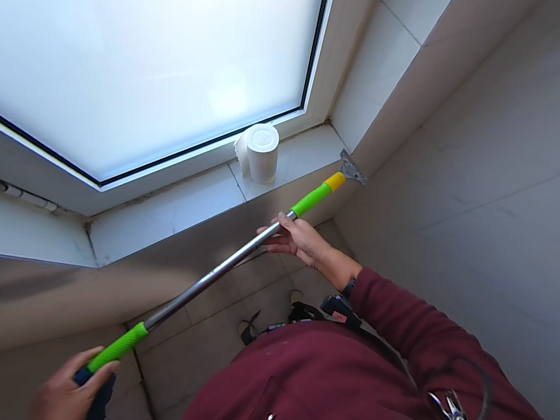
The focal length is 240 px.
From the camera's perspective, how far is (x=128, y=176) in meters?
0.490

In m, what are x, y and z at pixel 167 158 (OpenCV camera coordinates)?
(-0.234, -0.108, 0.509)

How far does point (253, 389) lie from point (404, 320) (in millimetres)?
241

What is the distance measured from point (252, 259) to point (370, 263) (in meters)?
0.626

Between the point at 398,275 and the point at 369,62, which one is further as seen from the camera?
the point at 398,275

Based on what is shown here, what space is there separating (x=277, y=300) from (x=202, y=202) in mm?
936

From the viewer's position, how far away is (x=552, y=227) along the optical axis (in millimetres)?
589

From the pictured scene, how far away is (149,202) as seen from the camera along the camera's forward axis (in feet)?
1.826

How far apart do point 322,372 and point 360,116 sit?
48.9 cm

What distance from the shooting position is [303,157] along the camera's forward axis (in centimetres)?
80.8

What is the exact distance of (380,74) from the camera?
44.4cm

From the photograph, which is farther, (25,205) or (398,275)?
(398,275)

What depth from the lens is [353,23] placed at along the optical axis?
0.403 metres

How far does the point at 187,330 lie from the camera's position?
3.992 feet

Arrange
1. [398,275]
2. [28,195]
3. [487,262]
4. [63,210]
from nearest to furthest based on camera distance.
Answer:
[28,195]
[63,210]
[487,262]
[398,275]

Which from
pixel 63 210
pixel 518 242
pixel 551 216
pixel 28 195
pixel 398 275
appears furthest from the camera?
pixel 398 275

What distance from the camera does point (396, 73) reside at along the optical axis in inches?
16.18

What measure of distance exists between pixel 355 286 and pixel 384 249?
0.817 m

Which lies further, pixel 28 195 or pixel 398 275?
pixel 398 275

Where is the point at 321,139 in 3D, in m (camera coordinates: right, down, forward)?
(0.129, -0.220, 0.764)

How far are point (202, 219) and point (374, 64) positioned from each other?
46.9 centimetres

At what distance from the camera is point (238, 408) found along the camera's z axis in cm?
25.0

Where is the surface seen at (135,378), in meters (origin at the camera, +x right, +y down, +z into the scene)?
(-0.667, 0.775, 1.128)
